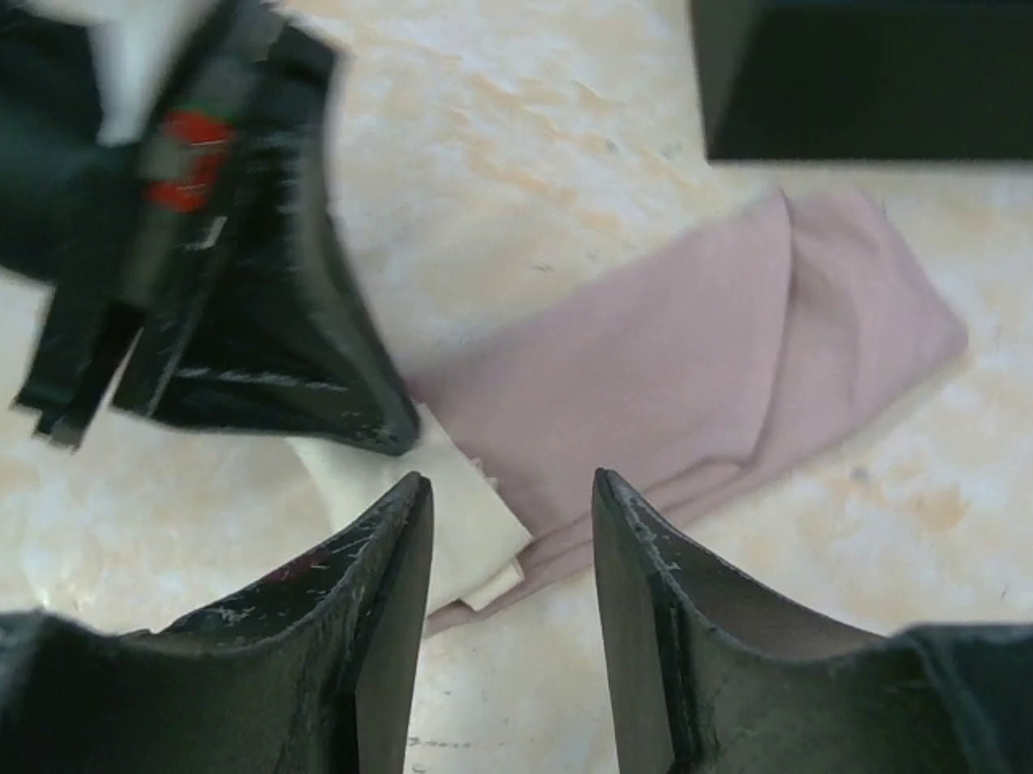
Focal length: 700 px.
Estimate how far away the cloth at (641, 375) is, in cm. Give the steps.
Physical size ≈ 9.6 cm
Edges: (594, 283), (711, 509)
Apparent size = sqrt((711 - 594)^2 + (509 - 283)^2) = 254 px
Depth = focal length * physical size / apparent size = 700 * 9.6 / 254 = 26.5 cm
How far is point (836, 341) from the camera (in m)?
0.263
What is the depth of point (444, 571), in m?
0.223
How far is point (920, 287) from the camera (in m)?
0.266
